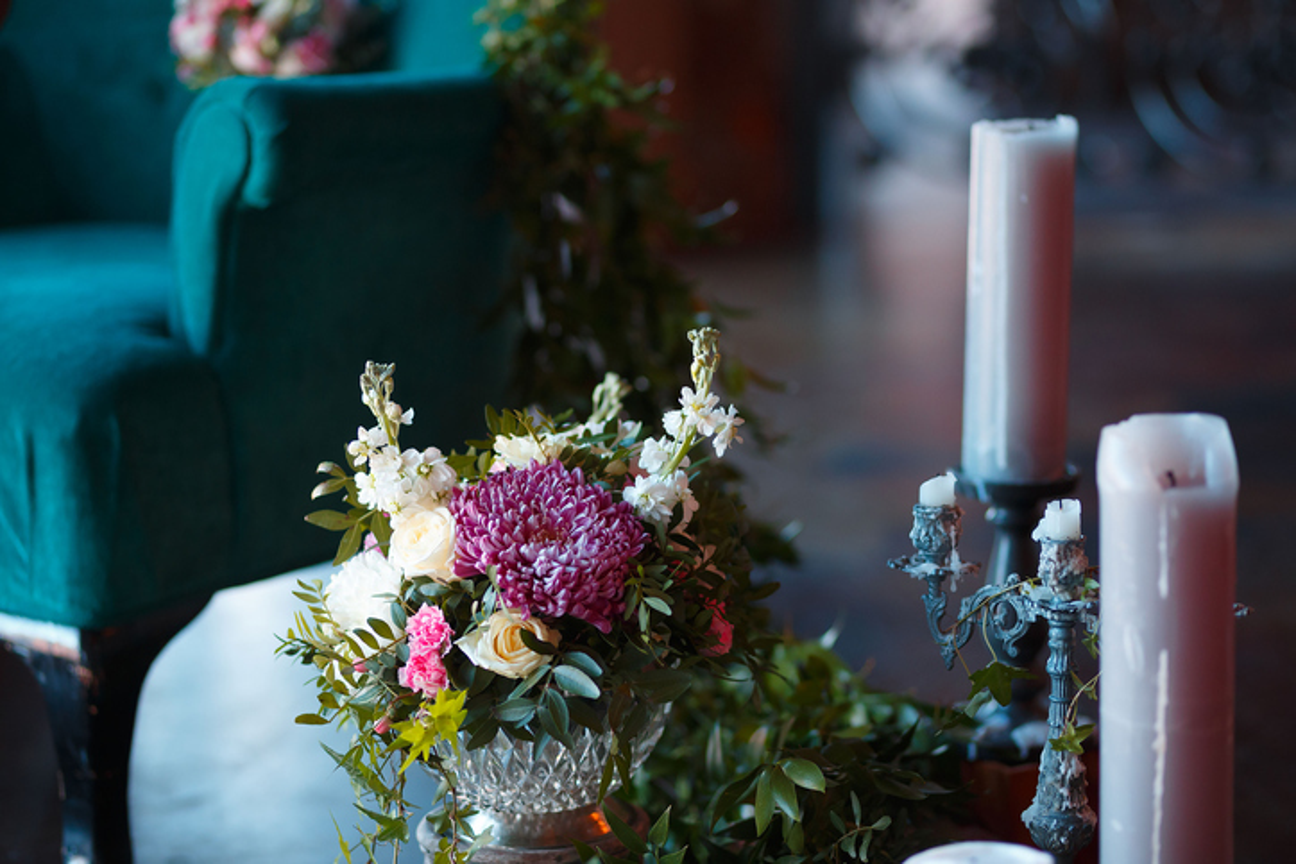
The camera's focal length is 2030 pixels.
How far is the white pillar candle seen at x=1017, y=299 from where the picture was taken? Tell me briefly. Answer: 1.39 meters.
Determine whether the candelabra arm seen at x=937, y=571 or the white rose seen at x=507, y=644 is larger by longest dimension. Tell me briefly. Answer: In real life, the candelabra arm.
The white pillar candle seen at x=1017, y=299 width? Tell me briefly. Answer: 0.07 meters
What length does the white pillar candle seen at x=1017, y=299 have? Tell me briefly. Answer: That's around 0.25 meters.
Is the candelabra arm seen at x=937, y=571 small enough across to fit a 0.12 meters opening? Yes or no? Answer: yes
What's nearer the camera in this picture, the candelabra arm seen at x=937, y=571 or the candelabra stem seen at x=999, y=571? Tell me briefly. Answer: The candelabra arm is nearer the lens.
